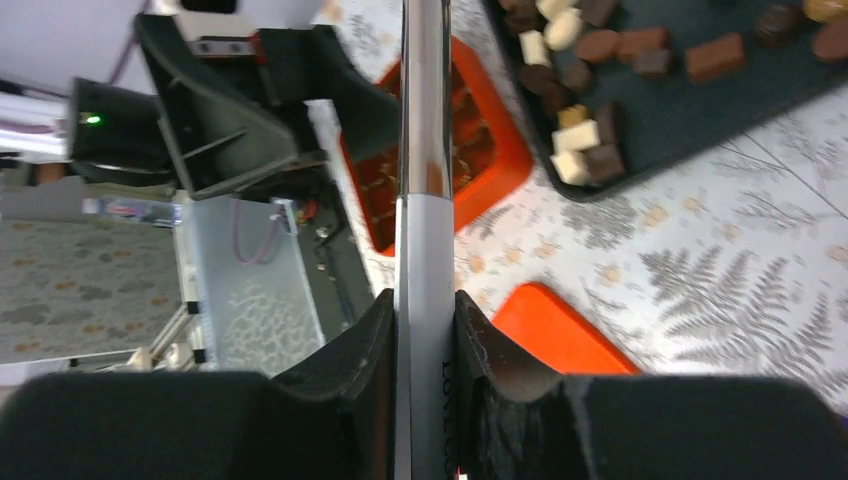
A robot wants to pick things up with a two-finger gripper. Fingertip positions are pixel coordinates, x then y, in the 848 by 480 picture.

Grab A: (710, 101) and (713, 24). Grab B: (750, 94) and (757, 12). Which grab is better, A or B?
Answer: A

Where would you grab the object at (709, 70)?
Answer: [[710, 36], [721, 88]]

